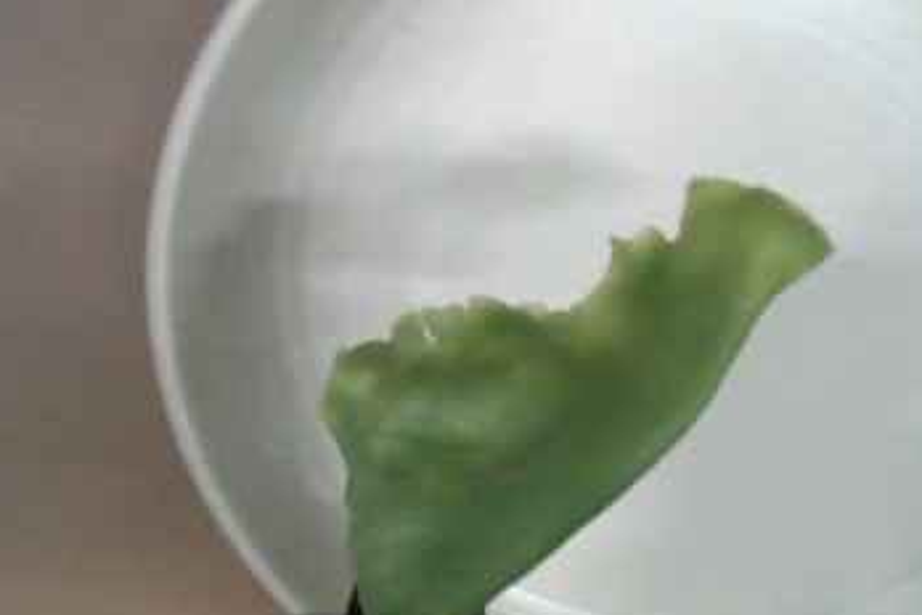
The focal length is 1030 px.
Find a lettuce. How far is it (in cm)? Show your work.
Pixel: (494, 422)
Opposite edges: (351, 537), (746, 189)
Size in pixels = sqrt((746 - 351)^2 + (537 - 189)^2) = 526 px
True size ≈ 6.5 cm
Depth = focal length * true size / size in pixels = 1030 * 6.5 / 526 = 12.7 cm
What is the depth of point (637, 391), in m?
0.121
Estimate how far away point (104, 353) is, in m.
0.226
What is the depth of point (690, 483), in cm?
20.9
